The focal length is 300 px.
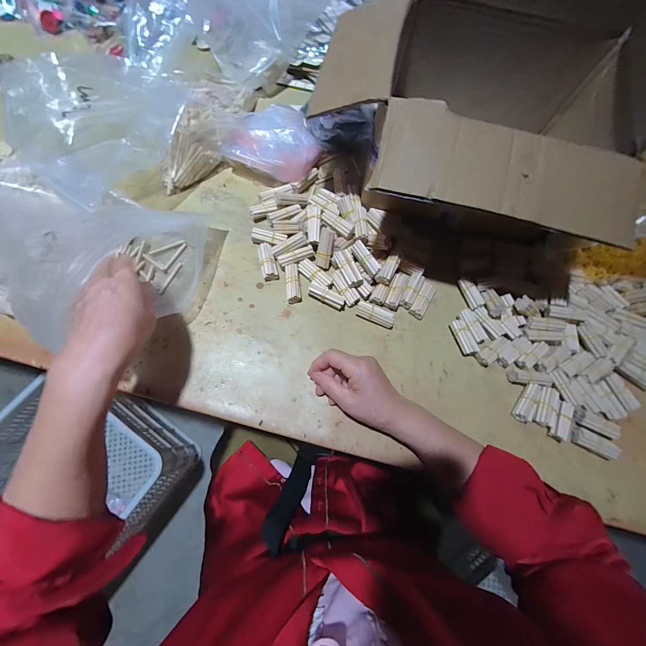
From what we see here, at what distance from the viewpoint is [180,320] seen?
0.421m

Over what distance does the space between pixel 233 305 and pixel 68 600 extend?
330 mm

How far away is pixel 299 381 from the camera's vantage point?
0.405 m

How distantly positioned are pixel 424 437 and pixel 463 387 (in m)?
0.122

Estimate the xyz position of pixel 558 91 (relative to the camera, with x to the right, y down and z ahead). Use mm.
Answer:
(384, -378, 481)

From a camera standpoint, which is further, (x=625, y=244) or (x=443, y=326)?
(x=443, y=326)

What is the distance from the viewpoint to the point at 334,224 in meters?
0.451

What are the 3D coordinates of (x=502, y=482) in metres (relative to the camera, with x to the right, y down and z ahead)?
(0.187, 0.167, 0.308)

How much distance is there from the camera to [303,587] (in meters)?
0.267

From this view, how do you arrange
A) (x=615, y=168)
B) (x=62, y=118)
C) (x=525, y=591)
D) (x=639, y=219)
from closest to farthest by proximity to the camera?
(x=525, y=591), (x=615, y=168), (x=639, y=219), (x=62, y=118)

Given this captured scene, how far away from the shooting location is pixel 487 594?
0.258 meters

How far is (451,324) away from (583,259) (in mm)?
252

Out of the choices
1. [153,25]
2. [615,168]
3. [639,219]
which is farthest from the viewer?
[153,25]

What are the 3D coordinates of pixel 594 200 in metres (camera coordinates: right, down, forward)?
(0.307, -0.139, 0.335)

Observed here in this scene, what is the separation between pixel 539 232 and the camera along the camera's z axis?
464 mm

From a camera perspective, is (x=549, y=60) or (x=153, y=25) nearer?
(x=549, y=60)

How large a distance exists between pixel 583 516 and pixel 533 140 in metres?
0.400

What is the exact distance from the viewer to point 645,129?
32.8 cm

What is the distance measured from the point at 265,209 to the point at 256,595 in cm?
47.9

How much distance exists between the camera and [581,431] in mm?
402

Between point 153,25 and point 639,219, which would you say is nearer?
point 639,219

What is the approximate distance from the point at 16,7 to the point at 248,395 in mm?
953

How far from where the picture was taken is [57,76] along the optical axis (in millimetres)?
449
